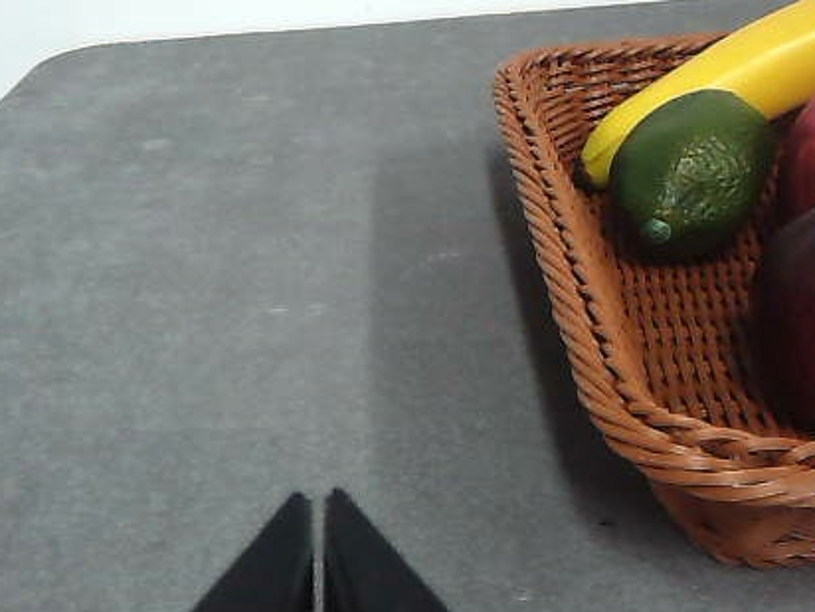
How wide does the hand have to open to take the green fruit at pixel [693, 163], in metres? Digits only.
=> 0.067
